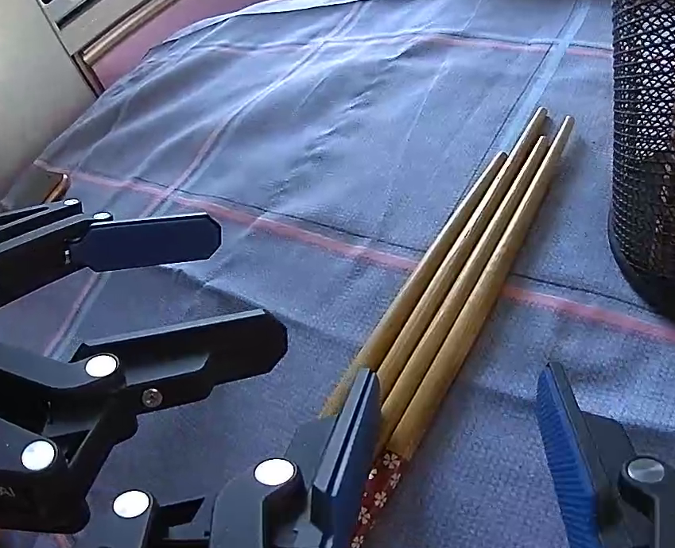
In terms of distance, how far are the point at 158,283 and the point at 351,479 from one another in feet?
0.518

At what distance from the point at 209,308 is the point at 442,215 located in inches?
3.83

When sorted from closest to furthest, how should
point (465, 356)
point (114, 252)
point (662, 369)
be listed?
point (662, 369) → point (465, 356) → point (114, 252)

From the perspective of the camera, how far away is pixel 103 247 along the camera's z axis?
16.8 centimetres

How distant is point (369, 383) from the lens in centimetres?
11.0

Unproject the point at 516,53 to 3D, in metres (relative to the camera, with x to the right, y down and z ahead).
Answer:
(0.088, -0.115, 0.222)

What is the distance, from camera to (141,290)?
216 millimetres

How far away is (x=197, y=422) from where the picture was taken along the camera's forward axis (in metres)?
0.158

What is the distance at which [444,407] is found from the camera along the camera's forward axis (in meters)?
0.127

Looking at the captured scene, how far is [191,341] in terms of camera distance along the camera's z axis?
0.370 feet

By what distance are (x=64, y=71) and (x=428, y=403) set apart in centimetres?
59.6

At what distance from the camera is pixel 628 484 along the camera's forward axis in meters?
0.064

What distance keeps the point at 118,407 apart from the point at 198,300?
10.2cm

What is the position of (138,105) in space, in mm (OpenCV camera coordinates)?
(-173, -135, 369)

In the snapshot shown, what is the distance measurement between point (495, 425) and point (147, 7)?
2.491 feet

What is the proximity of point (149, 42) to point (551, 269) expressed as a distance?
0.720 m

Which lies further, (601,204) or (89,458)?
(601,204)

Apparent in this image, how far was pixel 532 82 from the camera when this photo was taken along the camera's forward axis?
0.201 meters

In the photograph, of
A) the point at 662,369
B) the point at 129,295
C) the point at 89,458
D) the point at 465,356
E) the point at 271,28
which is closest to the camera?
the point at 89,458

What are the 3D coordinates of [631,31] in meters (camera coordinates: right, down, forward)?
(0.059, -0.052, 0.079)

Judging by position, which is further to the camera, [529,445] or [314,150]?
[314,150]

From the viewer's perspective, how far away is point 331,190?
204 millimetres

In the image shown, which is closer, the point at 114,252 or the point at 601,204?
the point at 601,204
